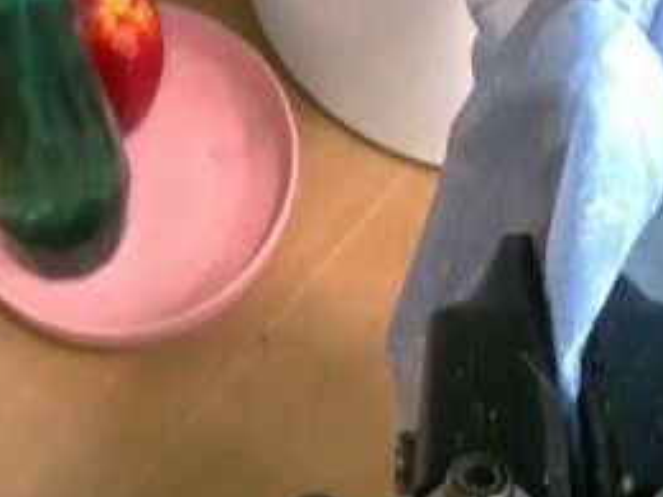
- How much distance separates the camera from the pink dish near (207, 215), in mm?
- Around 575 mm
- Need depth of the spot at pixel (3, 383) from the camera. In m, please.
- Around 0.516 m
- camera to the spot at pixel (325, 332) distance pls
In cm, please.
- Around 55.2 cm
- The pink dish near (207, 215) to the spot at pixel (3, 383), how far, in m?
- Around 0.143 m
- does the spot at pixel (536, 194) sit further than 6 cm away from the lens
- Yep
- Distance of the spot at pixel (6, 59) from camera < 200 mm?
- Nope
